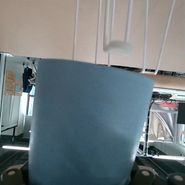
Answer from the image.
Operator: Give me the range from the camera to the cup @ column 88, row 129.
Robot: 9.2 centimetres
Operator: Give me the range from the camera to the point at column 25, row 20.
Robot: 44.7 centimetres
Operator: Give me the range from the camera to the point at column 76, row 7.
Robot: 35.1 centimetres
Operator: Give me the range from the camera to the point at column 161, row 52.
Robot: 57.0 centimetres
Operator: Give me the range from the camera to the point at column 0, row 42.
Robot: 65.7 centimetres
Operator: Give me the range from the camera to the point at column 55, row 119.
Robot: 9.5 centimetres
